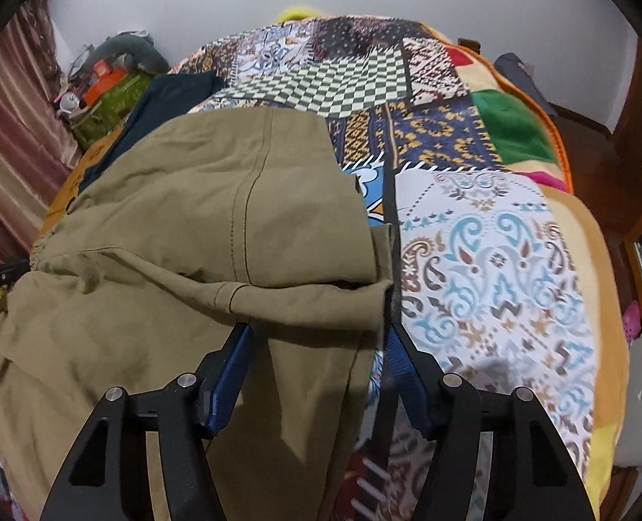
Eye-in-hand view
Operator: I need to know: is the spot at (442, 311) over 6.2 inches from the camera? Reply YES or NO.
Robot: NO.
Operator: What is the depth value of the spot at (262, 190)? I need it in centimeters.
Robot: 12.9 centimeters.
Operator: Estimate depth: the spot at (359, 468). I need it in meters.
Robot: 0.084 meters.
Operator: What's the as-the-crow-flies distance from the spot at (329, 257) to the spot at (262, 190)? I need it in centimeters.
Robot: 5.2 centimeters.
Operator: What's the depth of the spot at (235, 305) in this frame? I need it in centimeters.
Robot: 10.4 centimeters.
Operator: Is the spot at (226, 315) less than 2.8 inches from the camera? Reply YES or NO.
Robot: NO.
